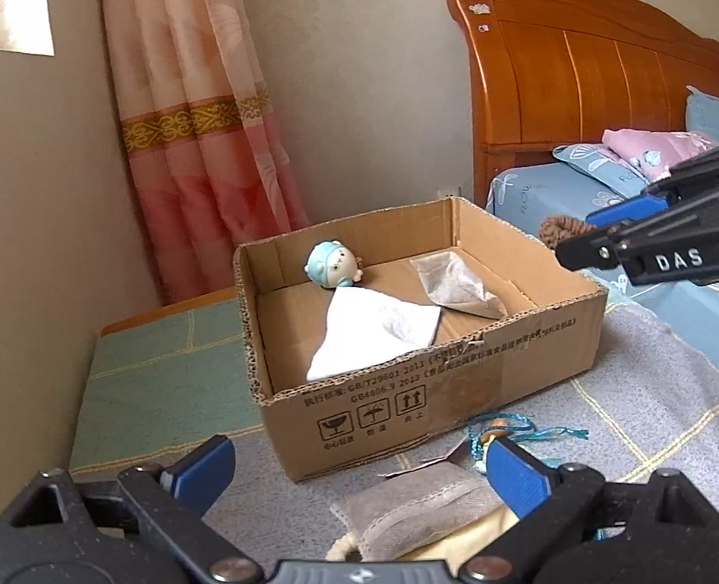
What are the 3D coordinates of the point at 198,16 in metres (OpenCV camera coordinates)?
(-0.294, -0.524, 0.654)

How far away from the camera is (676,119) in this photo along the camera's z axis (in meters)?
1.267

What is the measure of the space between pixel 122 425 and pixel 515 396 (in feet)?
1.037

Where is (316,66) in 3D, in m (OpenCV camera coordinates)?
(-0.118, -0.635, 1.102)

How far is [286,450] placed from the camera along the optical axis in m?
0.241

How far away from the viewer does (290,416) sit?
9.02 inches

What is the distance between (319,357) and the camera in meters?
0.326

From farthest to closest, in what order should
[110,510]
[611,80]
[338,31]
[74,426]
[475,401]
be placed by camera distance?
1. [611,80]
2. [338,31]
3. [74,426]
4. [475,401]
5. [110,510]

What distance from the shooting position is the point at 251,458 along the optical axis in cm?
28.1

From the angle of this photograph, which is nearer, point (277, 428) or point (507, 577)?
point (507, 577)

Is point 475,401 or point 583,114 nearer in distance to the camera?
point 475,401

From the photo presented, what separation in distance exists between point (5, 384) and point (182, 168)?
23.43 inches

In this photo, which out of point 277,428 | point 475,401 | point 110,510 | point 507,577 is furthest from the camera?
point 475,401

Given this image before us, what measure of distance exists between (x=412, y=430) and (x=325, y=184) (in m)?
1.080

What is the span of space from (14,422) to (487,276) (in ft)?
1.466

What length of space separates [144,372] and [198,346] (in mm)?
60

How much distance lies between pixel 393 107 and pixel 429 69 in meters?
0.170

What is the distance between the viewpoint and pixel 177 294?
0.829 meters

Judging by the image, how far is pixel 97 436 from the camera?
0.306 meters

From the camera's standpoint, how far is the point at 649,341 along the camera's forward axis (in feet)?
1.077

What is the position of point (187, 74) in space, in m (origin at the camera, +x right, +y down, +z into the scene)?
(-0.312, -0.410, 0.688)

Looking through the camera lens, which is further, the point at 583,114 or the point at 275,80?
the point at 583,114

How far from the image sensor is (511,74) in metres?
1.094
